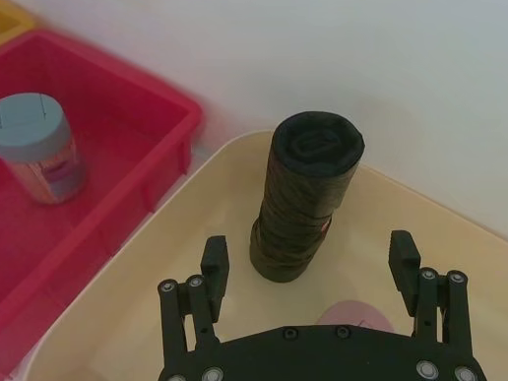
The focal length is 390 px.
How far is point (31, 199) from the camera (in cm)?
31.0
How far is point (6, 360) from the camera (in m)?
0.234
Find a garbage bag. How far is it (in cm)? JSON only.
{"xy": [304, 195], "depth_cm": 20.5}
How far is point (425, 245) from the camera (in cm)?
30.5
